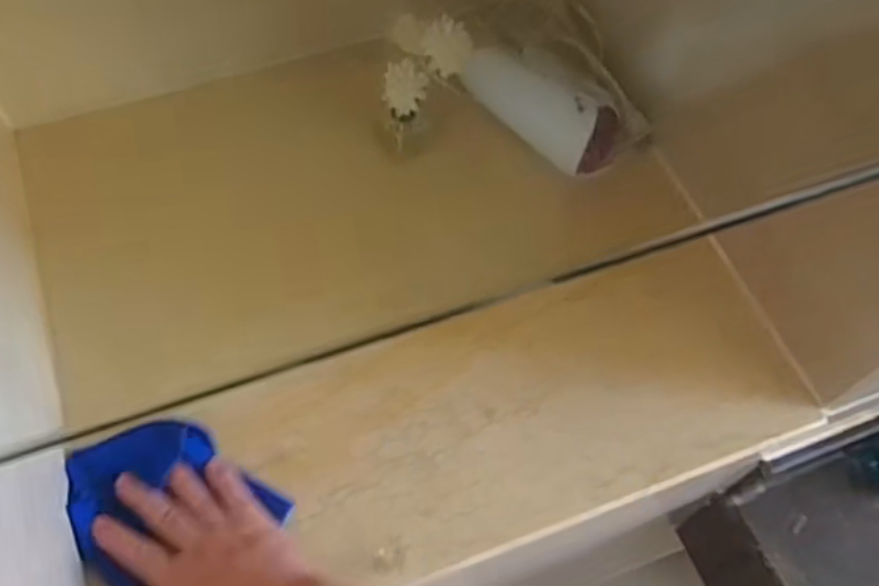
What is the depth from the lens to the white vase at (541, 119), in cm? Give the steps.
Edges: (476, 49), (612, 158)
Real size across the line of sight ≈ 16.3 cm
Size in the image = √((612 - 476)² + (158 - 49)²) = 174 px
Focal length ≈ 780 px
Depth = focal length · real size / size in the image = 780 · 16.3 / 174 = 73.1 cm
